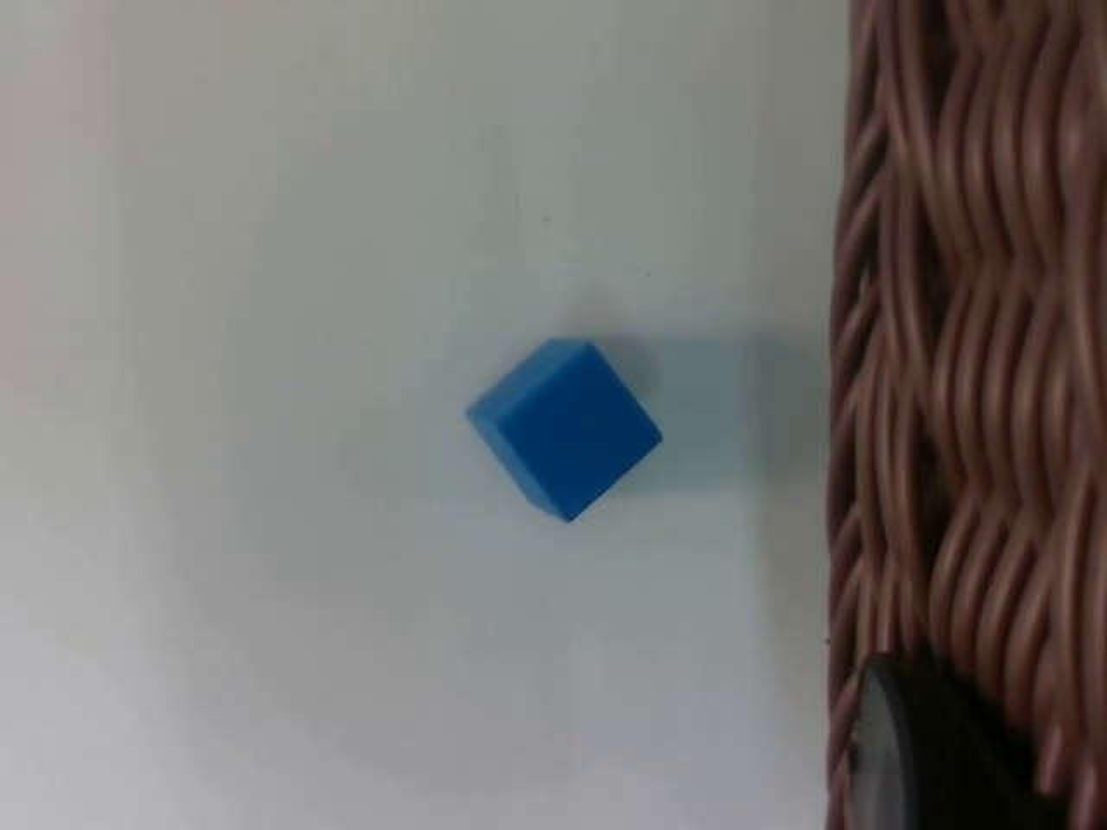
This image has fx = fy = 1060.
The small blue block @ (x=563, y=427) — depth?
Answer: About 9.5 in.
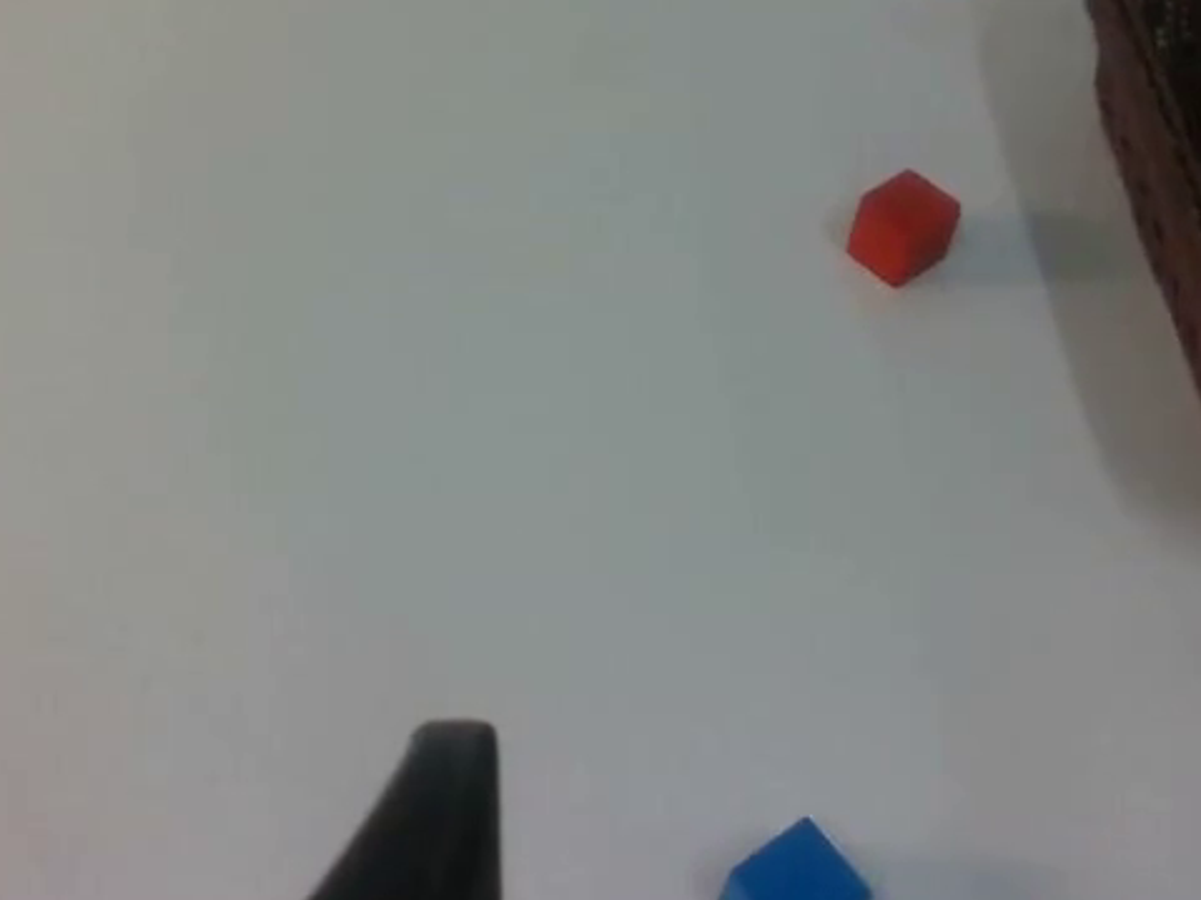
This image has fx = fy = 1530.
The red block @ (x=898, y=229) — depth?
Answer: About 22.6 in.
